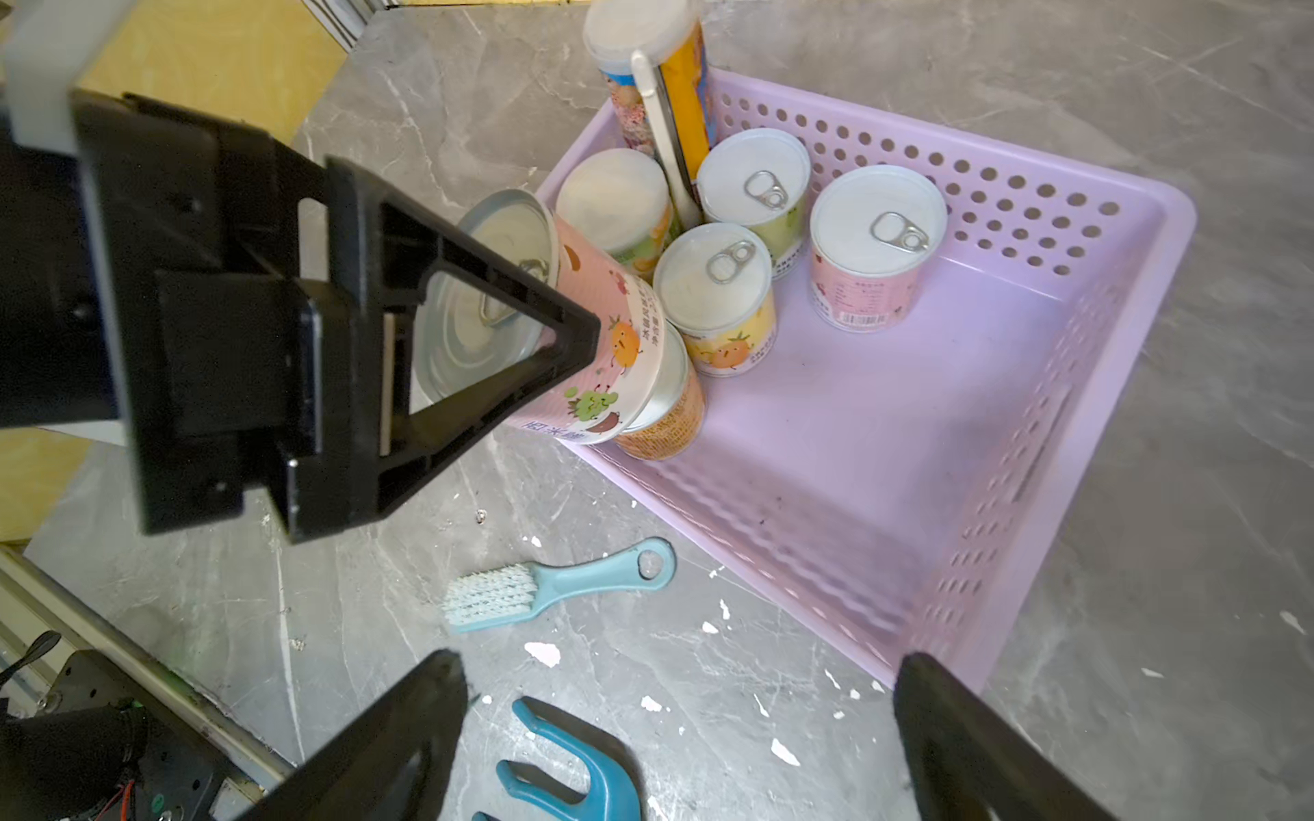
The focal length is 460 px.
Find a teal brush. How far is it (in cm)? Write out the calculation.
Position in the image: (495, 596)
Endpoints: (443, 609), (674, 559)
Apparent size = sqrt((674 - 443)**2 + (609 - 559)**2) = 236 px
Actual size ~ 15.9 cm
Distance from the camera = focal length * actual size / apparent size = 460 * 15.9 / 236 = 31.0 cm
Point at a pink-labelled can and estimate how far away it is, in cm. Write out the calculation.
Position in the image: (878, 212)
Endpoints: (811, 220), (921, 269)
Apparent size = sqrt((921 - 811)**2 + (269 - 220)**2) = 120 px
Actual size ~ 6.9 cm
Distance from the camera = focal length * actual size / apparent size = 460 * 6.9 / 120 = 26.4 cm
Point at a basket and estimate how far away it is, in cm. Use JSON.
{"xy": [878, 474], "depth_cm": 28.7}
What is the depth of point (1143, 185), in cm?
22.5
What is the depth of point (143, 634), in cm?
38.2
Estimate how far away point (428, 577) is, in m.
0.34
